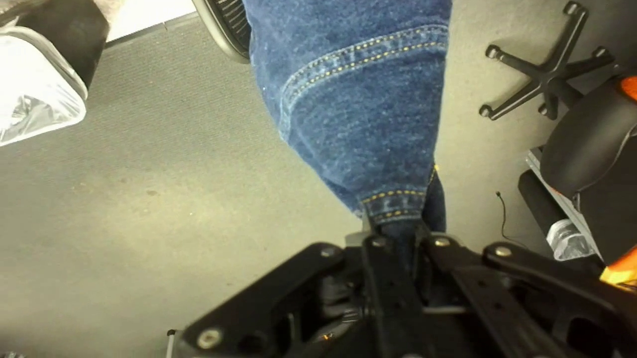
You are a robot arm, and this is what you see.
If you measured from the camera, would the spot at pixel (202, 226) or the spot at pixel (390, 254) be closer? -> The spot at pixel (390, 254).
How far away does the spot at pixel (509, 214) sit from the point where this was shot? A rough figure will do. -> 2.7m.
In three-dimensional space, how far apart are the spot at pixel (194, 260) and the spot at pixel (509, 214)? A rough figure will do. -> 2.3m.
